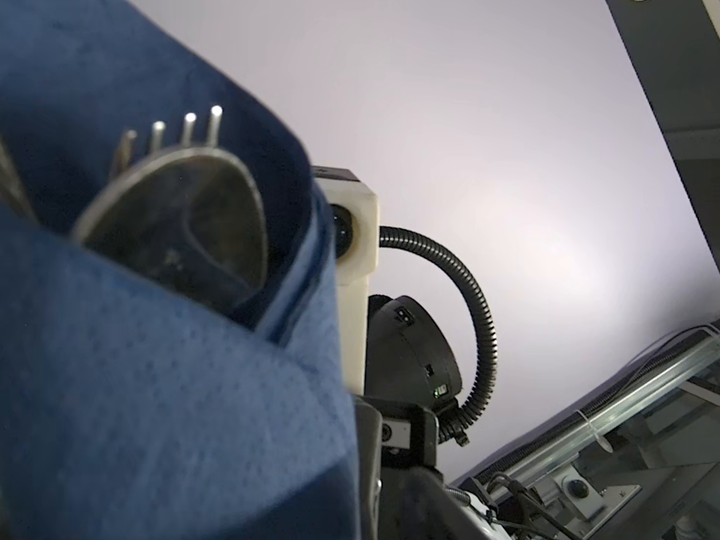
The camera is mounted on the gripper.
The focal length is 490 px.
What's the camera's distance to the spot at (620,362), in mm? The camera is 861 millimeters from the spot at (620,362).
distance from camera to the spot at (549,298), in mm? I'd estimate 807 millimeters.
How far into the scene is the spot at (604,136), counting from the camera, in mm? Maybe 781 millimeters.
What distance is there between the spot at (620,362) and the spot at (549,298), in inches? Roughly 5.8 inches.
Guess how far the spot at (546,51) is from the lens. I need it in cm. It's about 73.1 centimeters away.
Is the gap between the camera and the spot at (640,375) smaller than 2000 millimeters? Yes.
